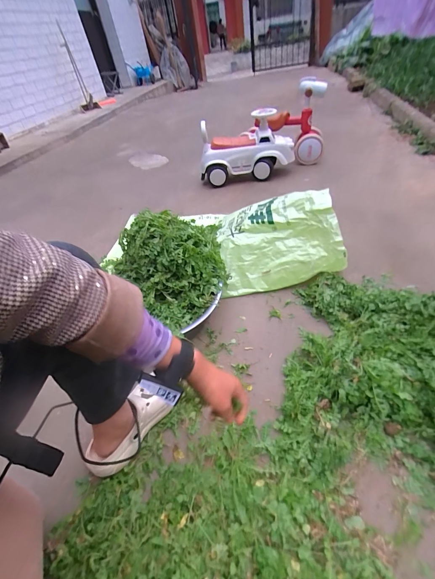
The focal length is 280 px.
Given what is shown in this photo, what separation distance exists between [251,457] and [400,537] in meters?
0.27

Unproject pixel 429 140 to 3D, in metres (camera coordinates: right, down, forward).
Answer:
(1.353, -0.951, 1.761)

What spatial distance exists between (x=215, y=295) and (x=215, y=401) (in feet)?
1.27

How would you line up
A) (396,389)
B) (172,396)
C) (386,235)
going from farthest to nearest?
(386,235), (396,389), (172,396)

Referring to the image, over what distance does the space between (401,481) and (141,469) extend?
50.3 centimetres

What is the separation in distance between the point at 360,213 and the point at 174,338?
4.303 ft

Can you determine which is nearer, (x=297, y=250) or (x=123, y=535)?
(x=123, y=535)

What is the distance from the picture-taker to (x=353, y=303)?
78.5 centimetres

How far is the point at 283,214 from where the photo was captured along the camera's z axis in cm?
89.0

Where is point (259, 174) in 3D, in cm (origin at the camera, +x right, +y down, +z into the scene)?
(24.3, -67.0, 160.3)

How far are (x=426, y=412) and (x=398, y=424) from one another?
5.9 centimetres

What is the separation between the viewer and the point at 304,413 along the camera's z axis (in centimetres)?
58.0

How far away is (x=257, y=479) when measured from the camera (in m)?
0.53

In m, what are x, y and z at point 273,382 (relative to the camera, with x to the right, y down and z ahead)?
(0.141, 0.233, 0.693)

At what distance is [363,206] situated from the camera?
1371mm

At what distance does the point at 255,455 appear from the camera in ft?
1.88

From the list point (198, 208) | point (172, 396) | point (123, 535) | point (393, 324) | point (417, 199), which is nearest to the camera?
point (172, 396)

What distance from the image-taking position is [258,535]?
0.47 metres

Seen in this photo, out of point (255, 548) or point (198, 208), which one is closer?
point (255, 548)

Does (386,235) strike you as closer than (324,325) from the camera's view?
No

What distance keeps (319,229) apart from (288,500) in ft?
2.25

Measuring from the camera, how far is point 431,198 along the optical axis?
1279 mm

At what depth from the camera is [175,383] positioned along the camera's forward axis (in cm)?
42.0
